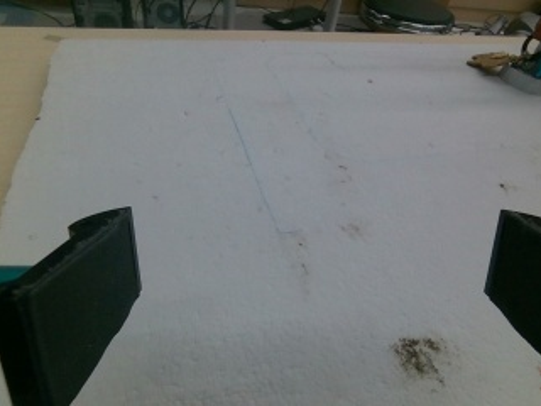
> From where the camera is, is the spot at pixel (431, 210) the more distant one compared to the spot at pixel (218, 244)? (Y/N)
Y.
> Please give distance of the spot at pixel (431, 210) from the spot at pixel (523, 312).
About 6.1 inches.
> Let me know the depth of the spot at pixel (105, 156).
About 9.1 inches.
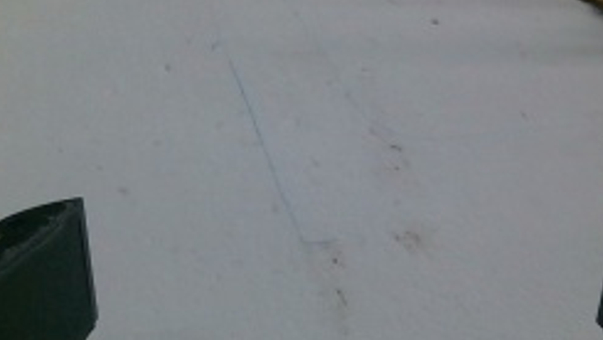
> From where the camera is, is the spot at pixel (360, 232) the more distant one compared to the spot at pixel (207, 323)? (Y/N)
Y.
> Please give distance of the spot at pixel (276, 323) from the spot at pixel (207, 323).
About 0.9 inches.
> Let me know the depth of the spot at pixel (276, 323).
About 6.8 inches.
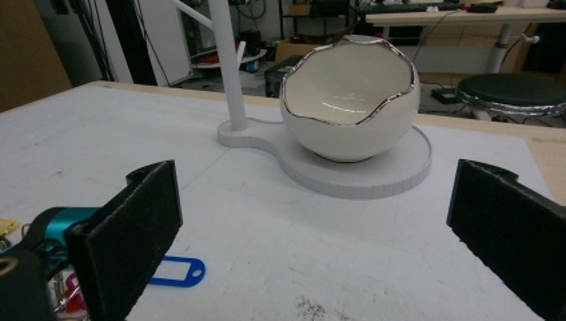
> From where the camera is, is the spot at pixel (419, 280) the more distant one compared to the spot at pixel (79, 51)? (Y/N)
N.
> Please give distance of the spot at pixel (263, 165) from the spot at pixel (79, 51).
About 86.5 inches.
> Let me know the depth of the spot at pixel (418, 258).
About 8.2 inches.
